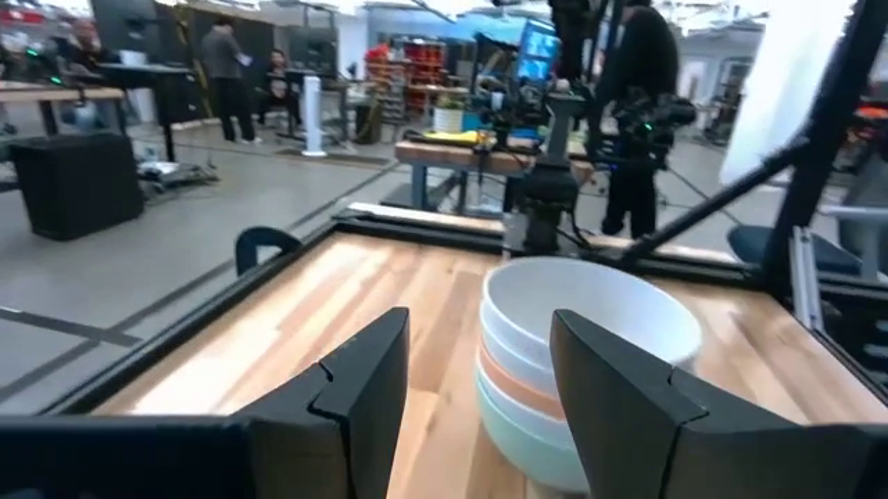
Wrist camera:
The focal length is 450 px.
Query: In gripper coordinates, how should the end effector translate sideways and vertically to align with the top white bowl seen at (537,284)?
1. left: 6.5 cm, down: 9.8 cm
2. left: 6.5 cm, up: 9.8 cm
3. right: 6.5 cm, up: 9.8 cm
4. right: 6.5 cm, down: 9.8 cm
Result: 4
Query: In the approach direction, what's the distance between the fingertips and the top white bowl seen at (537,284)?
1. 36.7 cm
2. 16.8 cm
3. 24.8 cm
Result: 3
